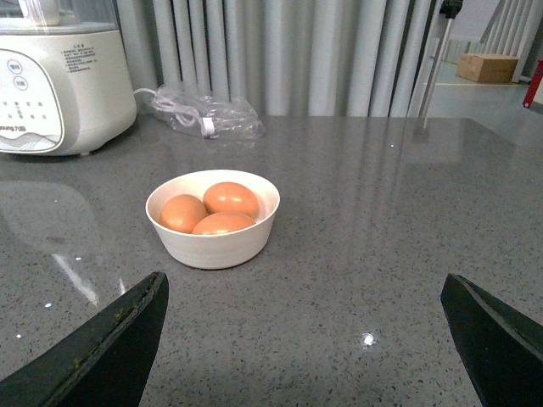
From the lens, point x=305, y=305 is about 25.9 cm away.
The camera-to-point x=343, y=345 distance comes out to 22.9 cm.
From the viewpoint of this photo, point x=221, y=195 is 33.0 cm away.
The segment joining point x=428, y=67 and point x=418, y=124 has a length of 12.9 cm.
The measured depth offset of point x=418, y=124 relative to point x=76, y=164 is 17.9 cm.
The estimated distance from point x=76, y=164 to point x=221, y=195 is 29.0 cm.
